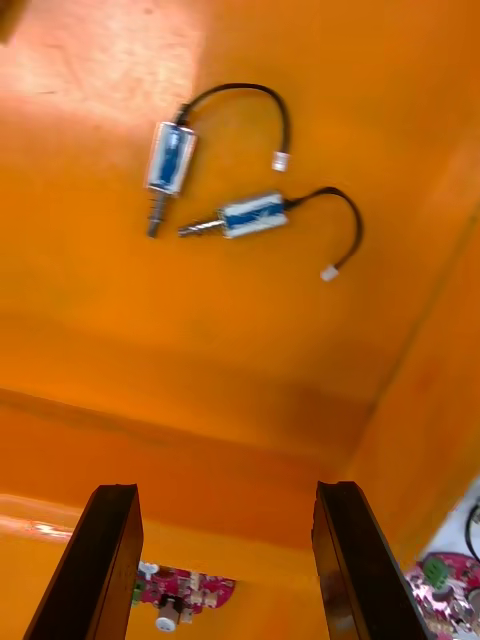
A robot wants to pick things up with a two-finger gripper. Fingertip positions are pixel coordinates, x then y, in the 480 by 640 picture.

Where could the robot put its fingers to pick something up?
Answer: [[261, 168], [271, 247]]

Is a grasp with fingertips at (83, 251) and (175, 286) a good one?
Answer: No

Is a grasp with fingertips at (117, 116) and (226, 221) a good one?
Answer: No

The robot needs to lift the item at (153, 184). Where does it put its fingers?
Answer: [[135, 131], [210, 176]]

